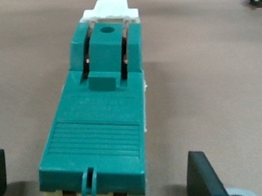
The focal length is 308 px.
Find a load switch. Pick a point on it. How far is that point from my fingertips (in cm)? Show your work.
Where the fingertips would meet: at (95, 168), depth: about 16.4 cm
Load switch: at (97, 137), depth: about 13.6 cm
Ahead = object depth - fingertip depth = 13.6 - 16.4 = -2.8 cm
Right of the fingertips: about 0.2 cm
Down from the fingertips: about -2.5 cm
Straight-line distance = sqrt(ahead^2 + right^2 + down^2) = sqrt((-2.8)^2 + 0.2^2 + (-2.5)^2) = 3.8 cm
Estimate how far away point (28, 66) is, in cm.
24.3
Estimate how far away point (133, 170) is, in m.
0.122
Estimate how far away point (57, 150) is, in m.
0.130
